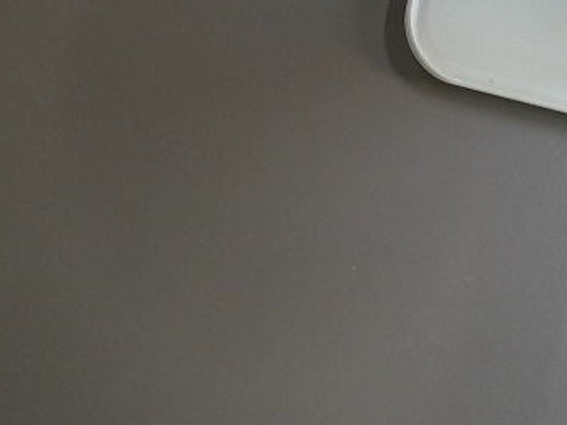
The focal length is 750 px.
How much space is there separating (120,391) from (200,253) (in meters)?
0.078

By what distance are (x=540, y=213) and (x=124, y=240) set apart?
23.2cm

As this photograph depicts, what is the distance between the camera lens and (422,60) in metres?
0.401

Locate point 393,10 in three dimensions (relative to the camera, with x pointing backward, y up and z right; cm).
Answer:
(-40.7, 11.1, 6.0)

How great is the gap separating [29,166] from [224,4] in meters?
0.125

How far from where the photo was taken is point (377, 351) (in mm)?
406

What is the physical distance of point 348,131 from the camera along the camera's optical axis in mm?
402

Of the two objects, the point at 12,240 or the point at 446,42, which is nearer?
the point at 12,240

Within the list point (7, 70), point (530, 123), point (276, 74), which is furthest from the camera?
point (530, 123)

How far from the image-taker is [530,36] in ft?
1.382

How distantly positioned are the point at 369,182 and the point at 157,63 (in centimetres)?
12.6

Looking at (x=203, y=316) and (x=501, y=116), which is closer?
(x=203, y=316)

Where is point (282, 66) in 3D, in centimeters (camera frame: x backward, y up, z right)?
(-39.5, 7.7, 0.0)

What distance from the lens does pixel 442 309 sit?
1.355ft

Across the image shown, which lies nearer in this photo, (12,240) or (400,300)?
(12,240)

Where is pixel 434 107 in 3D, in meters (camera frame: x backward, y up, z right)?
(-0.412, 0.059, 0.084)

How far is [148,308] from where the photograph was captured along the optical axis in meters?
0.383

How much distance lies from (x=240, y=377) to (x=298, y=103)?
0.146 metres

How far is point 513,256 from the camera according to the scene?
0.421 m

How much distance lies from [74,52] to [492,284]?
25.3cm

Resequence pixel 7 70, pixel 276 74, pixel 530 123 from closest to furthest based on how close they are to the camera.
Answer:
pixel 7 70
pixel 276 74
pixel 530 123

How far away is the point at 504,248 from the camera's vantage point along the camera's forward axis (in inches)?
16.55

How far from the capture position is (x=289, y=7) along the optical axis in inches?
15.57
